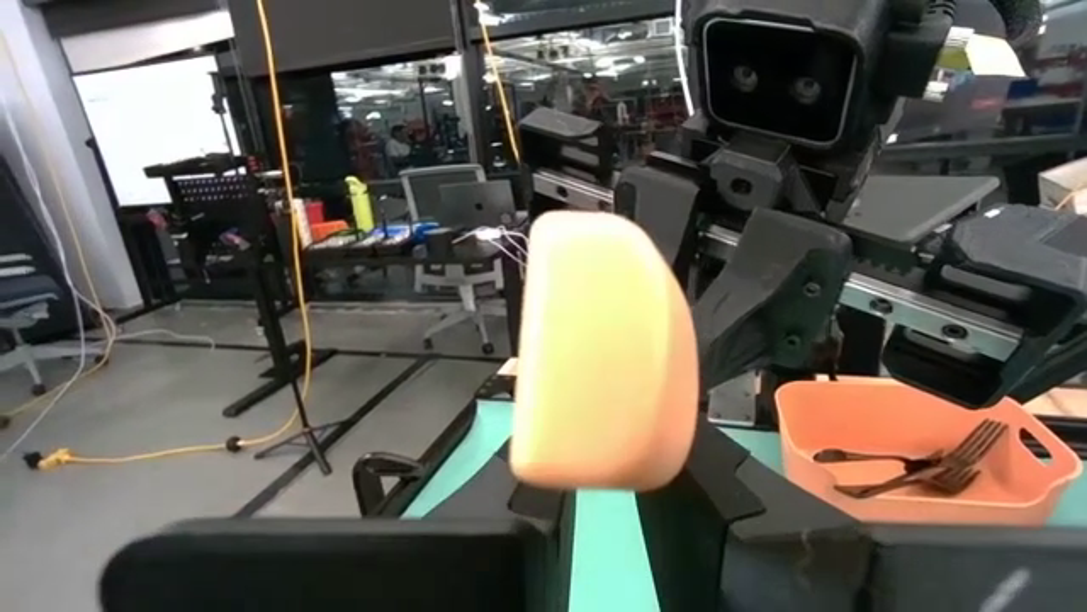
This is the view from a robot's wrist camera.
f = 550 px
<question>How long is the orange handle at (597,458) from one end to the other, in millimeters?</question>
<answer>33 mm</answer>
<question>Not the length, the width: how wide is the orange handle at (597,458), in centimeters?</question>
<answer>2.3 cm</answer>
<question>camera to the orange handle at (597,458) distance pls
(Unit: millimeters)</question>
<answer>63 mm</answer>
